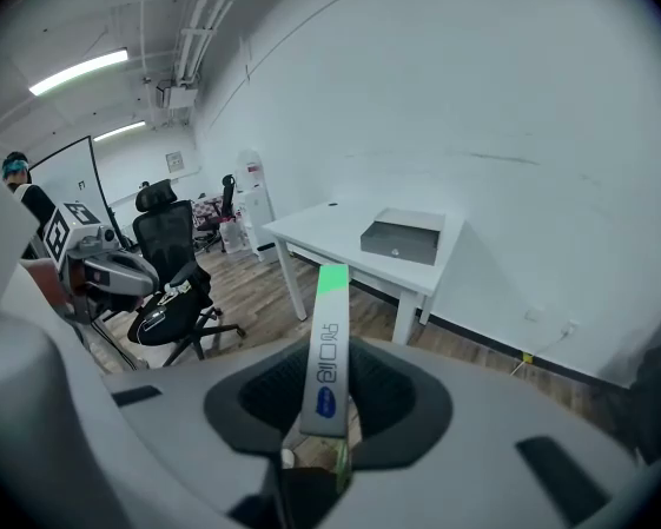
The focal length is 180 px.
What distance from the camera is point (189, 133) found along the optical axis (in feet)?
10.321

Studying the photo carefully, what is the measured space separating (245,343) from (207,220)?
195.4 centimetres

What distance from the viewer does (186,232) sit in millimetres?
945

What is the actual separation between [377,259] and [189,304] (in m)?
1.020

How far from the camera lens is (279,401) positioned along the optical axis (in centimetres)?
7.8

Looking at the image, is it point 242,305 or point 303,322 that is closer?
point 303,322

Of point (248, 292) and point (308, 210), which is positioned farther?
point (248, 292)

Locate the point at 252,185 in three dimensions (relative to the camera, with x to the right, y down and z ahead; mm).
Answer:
(-864, -863, 1756)

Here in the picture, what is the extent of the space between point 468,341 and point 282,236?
1289mm

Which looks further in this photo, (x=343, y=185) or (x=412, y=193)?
(x=343, y=185)

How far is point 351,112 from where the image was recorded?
0.820 meters

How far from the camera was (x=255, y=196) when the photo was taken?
177.3 cm

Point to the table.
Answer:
(314,226)

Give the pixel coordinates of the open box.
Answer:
(401,237)

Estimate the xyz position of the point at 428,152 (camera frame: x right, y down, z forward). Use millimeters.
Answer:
(467, -524, 683)

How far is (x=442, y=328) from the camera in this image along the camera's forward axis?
41.78 inches

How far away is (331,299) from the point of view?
109 mm

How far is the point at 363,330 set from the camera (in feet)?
3.817

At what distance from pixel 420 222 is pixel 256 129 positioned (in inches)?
74.55

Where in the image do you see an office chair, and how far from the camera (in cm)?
[170, 295], 95.2 cm
